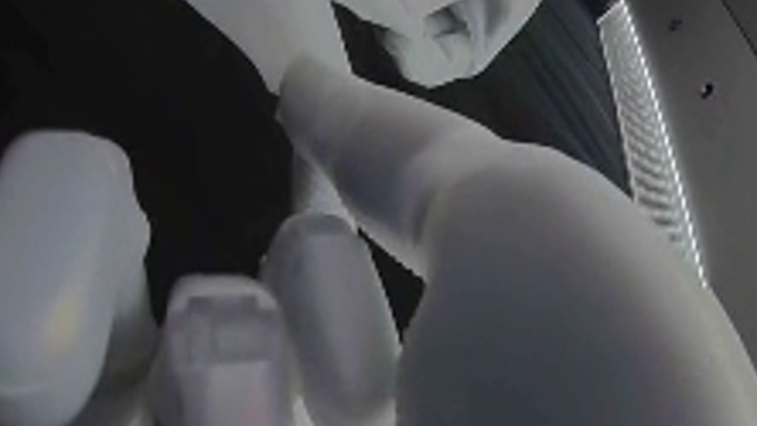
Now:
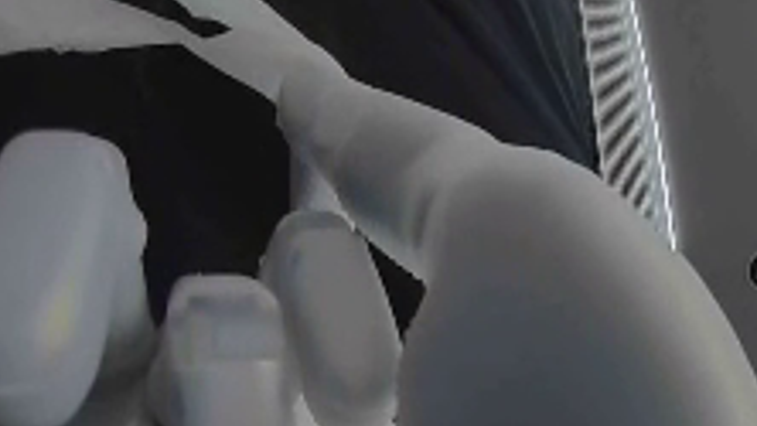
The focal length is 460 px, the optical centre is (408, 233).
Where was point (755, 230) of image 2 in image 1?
out of view
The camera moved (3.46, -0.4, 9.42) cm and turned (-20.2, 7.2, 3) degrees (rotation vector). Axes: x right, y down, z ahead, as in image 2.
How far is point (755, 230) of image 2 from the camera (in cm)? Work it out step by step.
In image 1: out of view, so can't triangulate
Estimated depth ≈ 113.9 cm
